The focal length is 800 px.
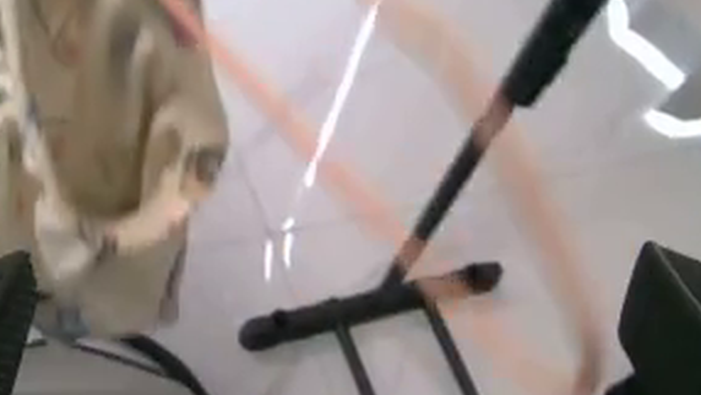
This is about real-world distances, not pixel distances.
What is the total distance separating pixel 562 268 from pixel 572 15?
648 millimetres

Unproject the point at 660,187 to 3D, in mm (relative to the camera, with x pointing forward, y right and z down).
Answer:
(1445, 535, -12)

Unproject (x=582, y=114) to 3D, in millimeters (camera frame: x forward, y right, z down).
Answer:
(1500, 412, -145)

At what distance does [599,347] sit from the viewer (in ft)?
4.018

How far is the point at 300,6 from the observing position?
147.7 centimetres

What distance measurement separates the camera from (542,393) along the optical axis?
115.9 cm

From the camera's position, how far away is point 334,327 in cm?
112.0

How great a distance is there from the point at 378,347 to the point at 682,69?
884 mm

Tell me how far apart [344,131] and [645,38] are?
2.250ft

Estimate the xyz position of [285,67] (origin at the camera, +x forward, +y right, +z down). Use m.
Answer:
(1.388, -0.115, -0.219)

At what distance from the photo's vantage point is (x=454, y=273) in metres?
1.208

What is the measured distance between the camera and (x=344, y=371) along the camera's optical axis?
1.098 metres

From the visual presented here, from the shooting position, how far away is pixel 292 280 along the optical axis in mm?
1162

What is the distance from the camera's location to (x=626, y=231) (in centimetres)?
137.1

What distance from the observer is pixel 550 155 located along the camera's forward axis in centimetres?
142.8
